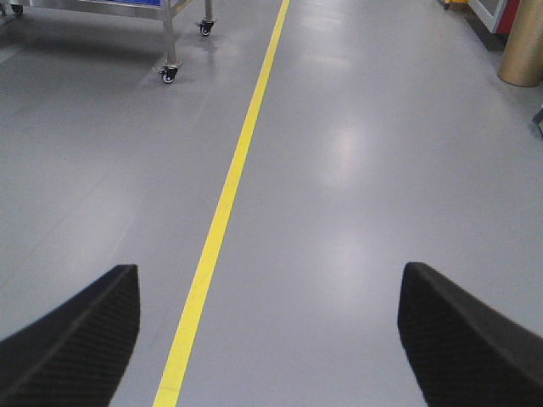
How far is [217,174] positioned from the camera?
174.0cm

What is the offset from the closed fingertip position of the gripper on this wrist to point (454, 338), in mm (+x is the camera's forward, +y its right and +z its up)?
(-29, 39, -2)

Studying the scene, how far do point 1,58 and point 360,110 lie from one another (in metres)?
2.085

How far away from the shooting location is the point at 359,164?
184.7cm

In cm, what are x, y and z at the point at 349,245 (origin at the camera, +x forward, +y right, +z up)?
(147.3, 27.5, -19.7)

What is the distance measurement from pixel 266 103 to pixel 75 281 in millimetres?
1323

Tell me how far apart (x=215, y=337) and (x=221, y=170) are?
2.508 ft

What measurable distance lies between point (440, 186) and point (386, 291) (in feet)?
2.121

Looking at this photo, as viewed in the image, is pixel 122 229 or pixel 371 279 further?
pixel 122 229

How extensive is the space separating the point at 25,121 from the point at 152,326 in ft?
4.339

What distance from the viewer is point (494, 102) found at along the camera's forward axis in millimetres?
2378

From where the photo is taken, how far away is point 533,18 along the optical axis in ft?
7.663

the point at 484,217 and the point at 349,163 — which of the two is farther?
the point at 349,163

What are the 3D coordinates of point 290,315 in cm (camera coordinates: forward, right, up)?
(124.6, 5.7, -37.3)

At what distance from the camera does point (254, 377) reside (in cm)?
109.7

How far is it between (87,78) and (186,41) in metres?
0.745

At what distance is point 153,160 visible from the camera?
1789 mm

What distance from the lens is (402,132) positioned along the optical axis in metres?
2.073

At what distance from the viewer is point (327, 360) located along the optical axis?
114.5 centimetres

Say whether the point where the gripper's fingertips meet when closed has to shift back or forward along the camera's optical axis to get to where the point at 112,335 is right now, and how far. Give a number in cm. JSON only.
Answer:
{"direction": "back", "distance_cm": 2.0}

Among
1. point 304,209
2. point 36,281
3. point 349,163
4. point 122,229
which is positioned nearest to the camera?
point 36,281

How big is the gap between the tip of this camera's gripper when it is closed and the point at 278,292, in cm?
121.9

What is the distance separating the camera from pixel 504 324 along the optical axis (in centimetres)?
8.6

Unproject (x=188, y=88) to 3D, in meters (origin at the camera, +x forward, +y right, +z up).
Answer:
(2.310, -0.453, 0.554)

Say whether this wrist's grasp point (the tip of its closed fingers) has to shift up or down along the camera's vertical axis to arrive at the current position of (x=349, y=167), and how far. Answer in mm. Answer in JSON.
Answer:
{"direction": "up", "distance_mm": 125}

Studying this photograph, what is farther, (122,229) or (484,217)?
(484,217)

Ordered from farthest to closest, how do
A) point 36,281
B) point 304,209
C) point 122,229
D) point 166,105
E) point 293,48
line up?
point 293,48 > point 166,105 > point 304,209 > point 122,229 > point 36,281
